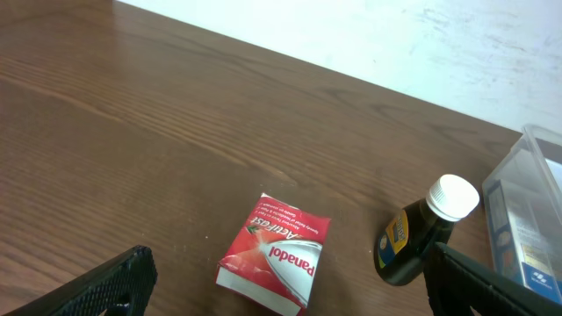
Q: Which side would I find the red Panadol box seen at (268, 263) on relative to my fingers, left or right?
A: Left.
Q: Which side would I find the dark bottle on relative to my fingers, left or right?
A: Right.
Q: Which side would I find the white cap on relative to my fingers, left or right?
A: Right.
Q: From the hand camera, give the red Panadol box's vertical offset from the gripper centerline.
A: 9.6 cm down.
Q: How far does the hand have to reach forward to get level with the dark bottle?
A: About 10.6 cm.
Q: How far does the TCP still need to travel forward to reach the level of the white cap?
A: About 9.9 cm.
